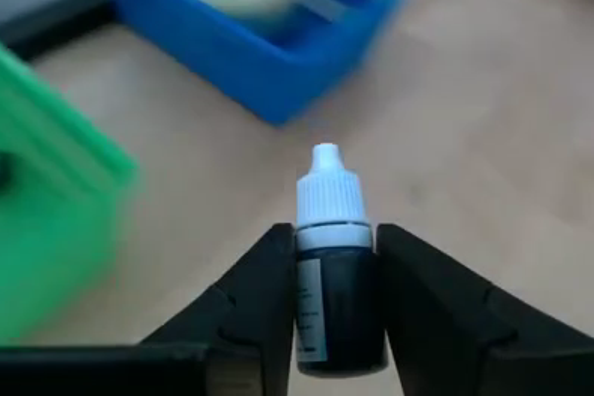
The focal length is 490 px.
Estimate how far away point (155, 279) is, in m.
0.19
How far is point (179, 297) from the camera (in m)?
0.19
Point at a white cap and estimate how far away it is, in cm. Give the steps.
Pixel: (330, 187)
Opposite edges: (298, 197), (361, 194)
Apparent span = √((361 - 298)² + (197 - 194)²) = 63 px
Real span ≈ 1.3 cm
Distance from the camera = focal length × real span / apparent span = 490 × 1.3 / 63 = 10.1 cm
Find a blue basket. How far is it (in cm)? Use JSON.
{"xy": [275, 74], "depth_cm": 21.7}
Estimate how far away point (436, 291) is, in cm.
7.3
